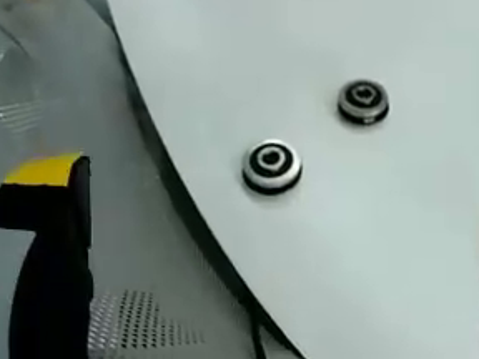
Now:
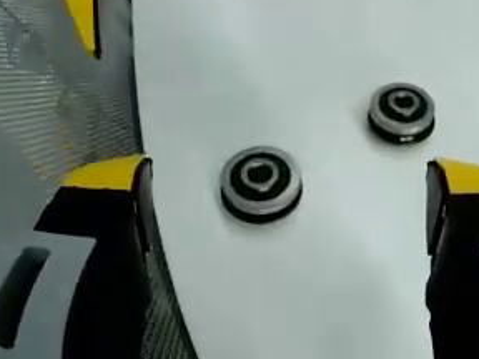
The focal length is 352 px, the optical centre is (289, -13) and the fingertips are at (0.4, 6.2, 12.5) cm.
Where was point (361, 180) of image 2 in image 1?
[342, 155]
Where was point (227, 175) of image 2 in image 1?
[246, 160]
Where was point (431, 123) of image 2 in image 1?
[386, 107]
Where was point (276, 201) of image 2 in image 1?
[284, 177]
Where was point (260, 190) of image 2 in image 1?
[272, 169]
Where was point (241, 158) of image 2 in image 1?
[257, 147]
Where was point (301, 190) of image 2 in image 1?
[301, 167]
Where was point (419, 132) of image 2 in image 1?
[378, 114]
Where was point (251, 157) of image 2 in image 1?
[264, 146]
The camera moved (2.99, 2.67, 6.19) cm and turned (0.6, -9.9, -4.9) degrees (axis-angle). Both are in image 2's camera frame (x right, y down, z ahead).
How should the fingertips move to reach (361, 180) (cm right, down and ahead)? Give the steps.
In image 1: (342, 155)
Lens distortion: too large to triangulate
Depth by eye ~ 17.5 cm
Right of the camera ~ 4.1 cm
Down from the camera ~ 10.9 cm
Offset = (right, down, depth) - fingertips = (4.1, 10.9, 17.5) - (0.4, 6.2, 12.5) = (3.7, 4.7, 5.0) cm
Between the fingers? no
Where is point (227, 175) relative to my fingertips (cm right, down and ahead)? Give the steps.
In image 1: (246, 160)
Lens distortion: large, but it mostly cancels out here
With the camera's turn undone = (246, 160) rotated by (-0.6, 9.9, 4.9) degrees = (292, 161)
Shift in x = 292 - 227 = 65 px
Pixels from centre = 292 - 289 = 3 px
Depth = (focal length * move right - pixels from centre * move ahead) / shift = (352 * 2.99 - 3 * 6.19) / 65 = (1052.48 - 18.57) / 65 = 1033.91 / 65 = 15.9 cm
Right of the camera ~ -3.2 cm
Down from the camera ~ 9.6 cm
Offset = (right, down, depth) - fingertips = (-3.2, 9.6, 15.9) - (0.4, 6.2, 12.5) = (-3.6, 3.4, 3.4) cm
Between the fingers? no
